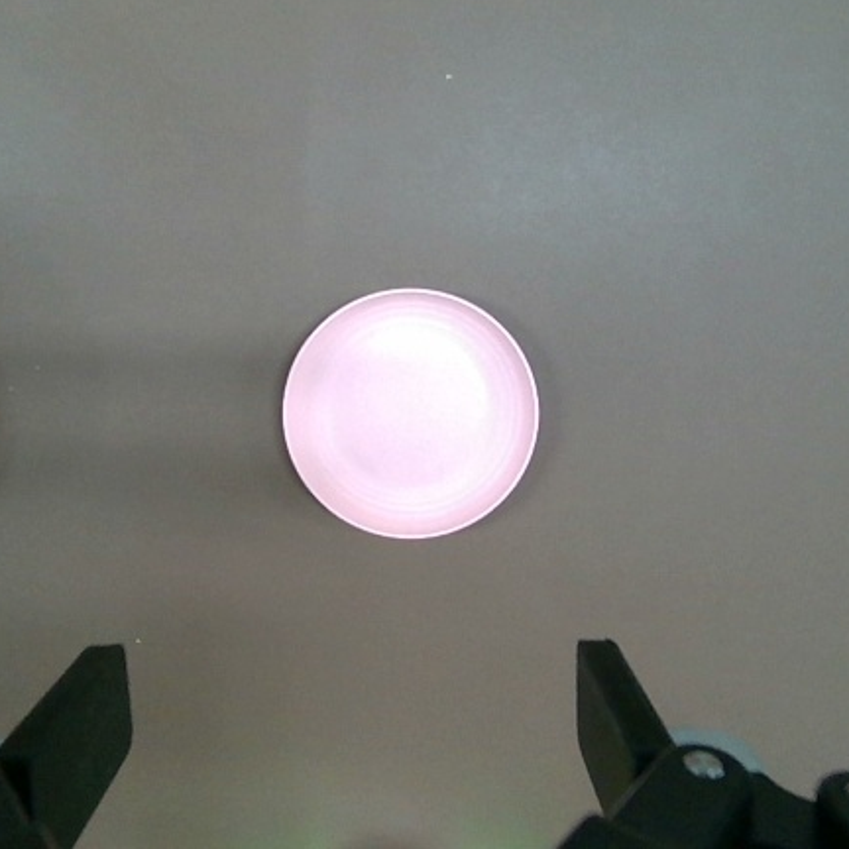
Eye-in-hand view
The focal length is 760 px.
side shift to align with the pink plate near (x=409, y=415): 20 millimeters right.
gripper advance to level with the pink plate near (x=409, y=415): 436 millimeters.
